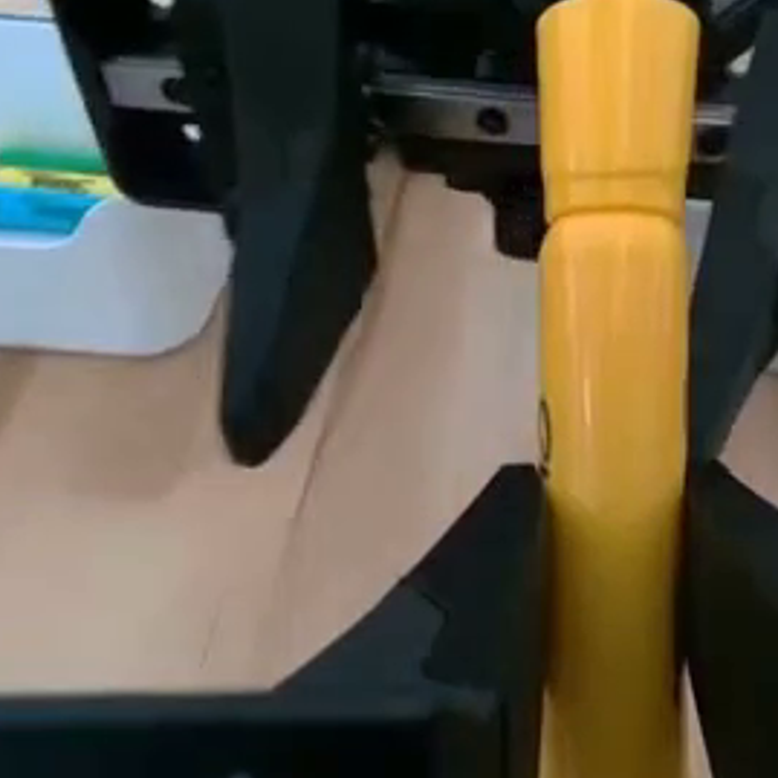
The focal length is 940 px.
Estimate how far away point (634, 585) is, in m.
0.095
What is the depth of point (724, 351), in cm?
12.1
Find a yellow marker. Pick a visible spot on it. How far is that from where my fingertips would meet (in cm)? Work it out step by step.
Where the fingertips would meet: pixel (618, 517), depth ≈ 11.0 cm
Yellow marker: pixel (617, 39), depth ≈ 10.2 cm
Forward = object depth - fingertip depth = 10.2 - 11.0 = -0.8 cm
Right of the fingertips ≈ -0.1 cm
Down from the fingertips ≈ -5.3 cm
Distance = √(forward² + right² + down²) = √((-0.8)² + (-0.1)² + (-5.3)²) = 5.4 cm
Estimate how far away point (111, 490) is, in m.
0.334
